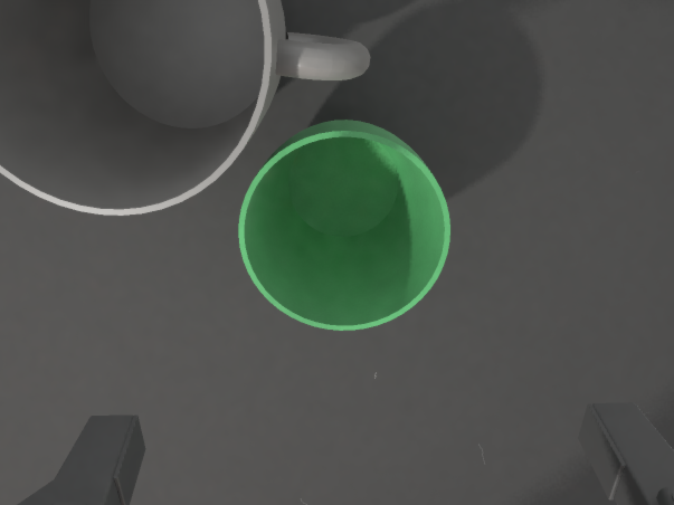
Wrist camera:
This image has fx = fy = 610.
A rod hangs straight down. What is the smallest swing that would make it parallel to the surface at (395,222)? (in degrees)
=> approximately 15 deg
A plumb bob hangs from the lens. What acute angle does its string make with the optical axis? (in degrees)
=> approximately 21 deg
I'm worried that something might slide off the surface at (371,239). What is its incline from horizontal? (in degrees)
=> approximately 74 deg
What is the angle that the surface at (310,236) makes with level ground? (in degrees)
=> approximately 74 deg
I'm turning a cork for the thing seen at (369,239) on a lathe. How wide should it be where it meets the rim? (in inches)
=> approximately 3 inches
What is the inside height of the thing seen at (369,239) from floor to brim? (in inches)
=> approximately 3 inches
